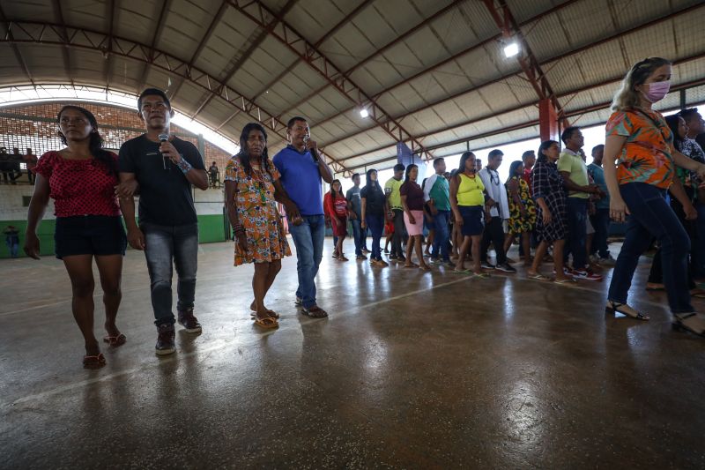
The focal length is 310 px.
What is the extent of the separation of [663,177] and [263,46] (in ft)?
43.2

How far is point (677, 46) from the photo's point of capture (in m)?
8.09

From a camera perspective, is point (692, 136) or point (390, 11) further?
point (390, 11)

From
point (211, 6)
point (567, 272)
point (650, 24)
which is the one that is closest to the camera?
point (567, 272)

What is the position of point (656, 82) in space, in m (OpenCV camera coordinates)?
(1.93, -0.97, 1.97)

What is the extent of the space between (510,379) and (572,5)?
1027cm

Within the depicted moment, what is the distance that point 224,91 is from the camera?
15.8m

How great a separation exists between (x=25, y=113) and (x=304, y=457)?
21615 millimetres

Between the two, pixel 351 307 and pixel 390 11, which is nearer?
pixel 351 307

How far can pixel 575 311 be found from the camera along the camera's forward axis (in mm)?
2334

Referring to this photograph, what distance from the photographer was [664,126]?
202 centimetres

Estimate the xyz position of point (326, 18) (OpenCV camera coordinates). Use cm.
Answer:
(-84, -701, 1009)

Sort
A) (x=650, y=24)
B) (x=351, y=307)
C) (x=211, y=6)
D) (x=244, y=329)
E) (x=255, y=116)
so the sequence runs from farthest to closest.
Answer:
(x=255, y=116) → (x=211, y=6) → (x=650, y=24) → (x=351, y=307) → (x=244, y=329)

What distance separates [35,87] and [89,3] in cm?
704

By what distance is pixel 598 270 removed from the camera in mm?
3891

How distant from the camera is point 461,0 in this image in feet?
27.3

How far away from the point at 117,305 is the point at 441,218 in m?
4.16

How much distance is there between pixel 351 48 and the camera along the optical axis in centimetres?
1097

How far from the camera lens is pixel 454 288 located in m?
3.26

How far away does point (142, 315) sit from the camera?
2.73 metres

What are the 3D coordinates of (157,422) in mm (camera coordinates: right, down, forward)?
(-743, 715, 1183)

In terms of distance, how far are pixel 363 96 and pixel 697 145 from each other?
12.1 meters
